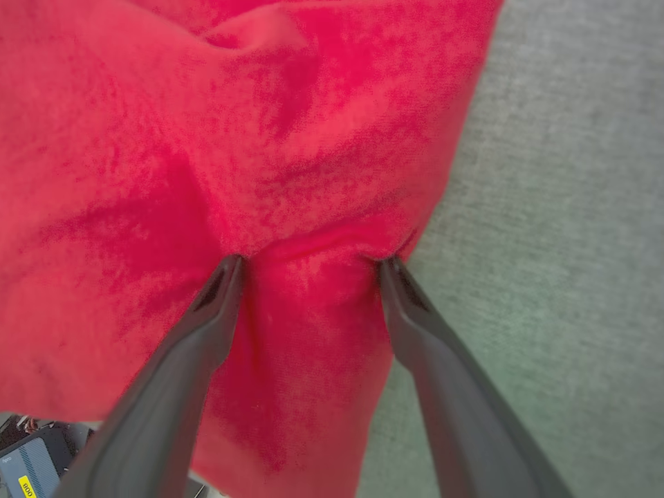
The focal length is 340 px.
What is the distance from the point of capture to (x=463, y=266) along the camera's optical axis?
0.100 metres

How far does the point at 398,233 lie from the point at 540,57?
0.191ft

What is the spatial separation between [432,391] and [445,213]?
4.9 cm

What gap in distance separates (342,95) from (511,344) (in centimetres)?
8.5

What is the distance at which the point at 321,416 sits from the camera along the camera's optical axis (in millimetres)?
110

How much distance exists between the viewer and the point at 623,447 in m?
0.098

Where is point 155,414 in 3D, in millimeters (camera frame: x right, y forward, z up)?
(-32, 60, -31)

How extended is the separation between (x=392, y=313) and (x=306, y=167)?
47mm

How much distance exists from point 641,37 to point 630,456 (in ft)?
0.372

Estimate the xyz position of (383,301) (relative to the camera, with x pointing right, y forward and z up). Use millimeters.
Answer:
(14, 96, -15)

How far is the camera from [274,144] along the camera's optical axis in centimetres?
9.6

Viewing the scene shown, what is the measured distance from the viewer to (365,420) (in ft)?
0.365

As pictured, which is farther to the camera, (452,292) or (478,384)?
(452,292)

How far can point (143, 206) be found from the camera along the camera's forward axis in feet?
0.359

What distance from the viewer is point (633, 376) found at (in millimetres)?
96

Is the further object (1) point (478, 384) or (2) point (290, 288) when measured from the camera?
(2) point (290, 288)

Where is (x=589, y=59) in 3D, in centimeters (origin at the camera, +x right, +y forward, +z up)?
(6.6, 8.8, 4.9)

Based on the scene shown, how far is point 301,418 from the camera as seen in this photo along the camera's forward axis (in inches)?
4.38

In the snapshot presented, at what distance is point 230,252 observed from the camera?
0.108 m

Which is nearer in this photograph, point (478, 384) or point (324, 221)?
point (478, 384)

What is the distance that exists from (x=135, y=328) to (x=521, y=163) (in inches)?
5.08
